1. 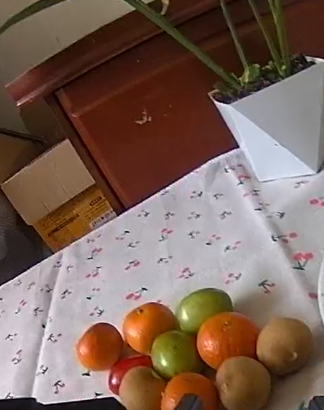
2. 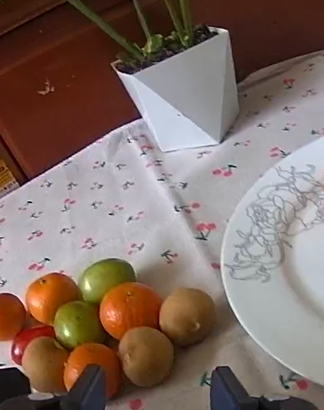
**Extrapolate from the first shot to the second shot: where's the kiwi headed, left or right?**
Left.

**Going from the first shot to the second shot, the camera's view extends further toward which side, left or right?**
Right.

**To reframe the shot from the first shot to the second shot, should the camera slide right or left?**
Right.

